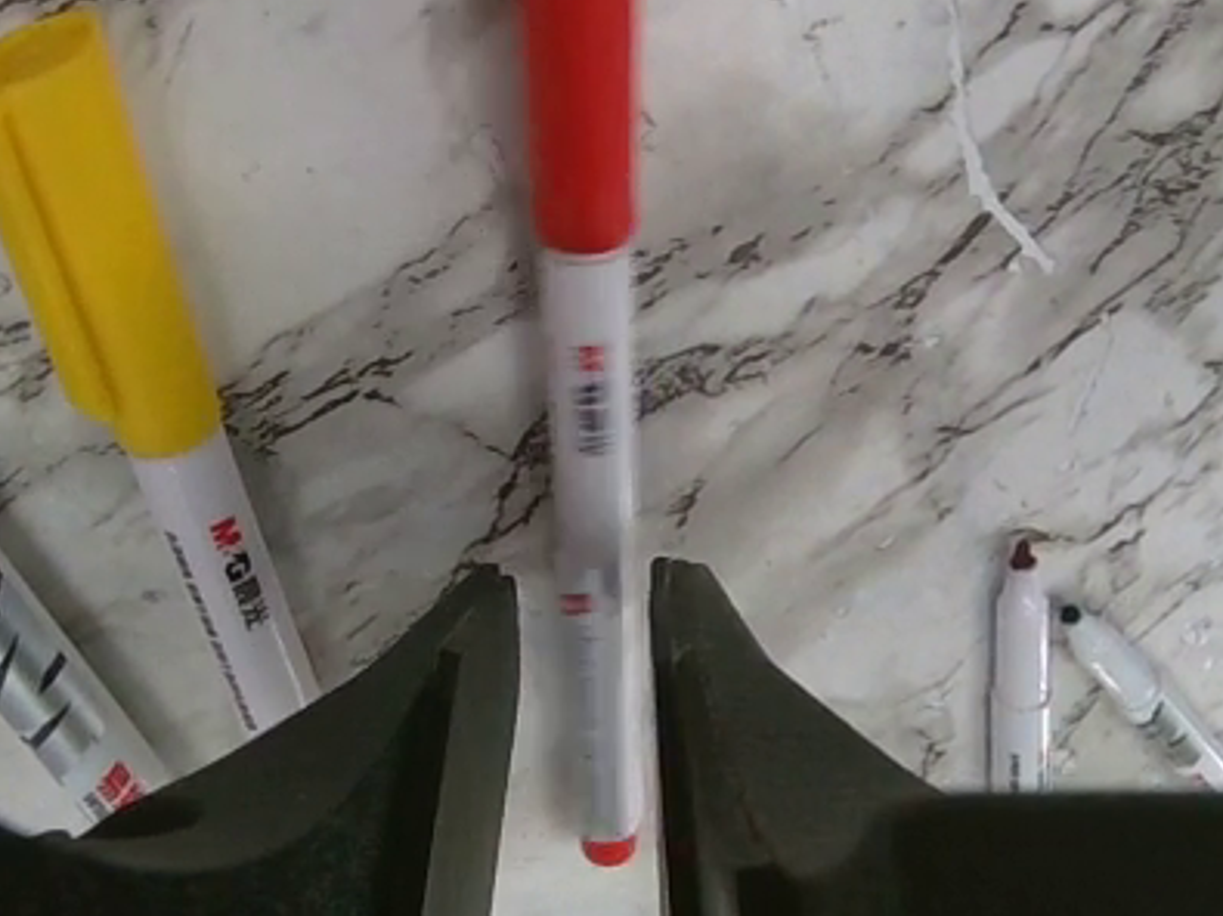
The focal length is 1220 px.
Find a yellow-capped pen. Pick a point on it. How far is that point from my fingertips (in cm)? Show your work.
Where the fingertips would meet: pixel (581, 588), depth ≈ 14.9 cm
Yellow-capped pen: pixel (41, 119), depth ≈ 10.3 cm
Ahead = object depth - fingertip depth = 10.3 - 14.9 = -4.6 cm
Right of the fingertips ≈ -4.4 cm
Down from the fingertips ≈ -4.6 cm
Total distance = √(ahead² + right² + down²) = √((-4.6)² + (-4.4)² + (-4.6)²) = 7.9 cm
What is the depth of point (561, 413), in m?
0.144
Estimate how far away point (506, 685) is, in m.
0.141
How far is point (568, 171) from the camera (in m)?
0.125
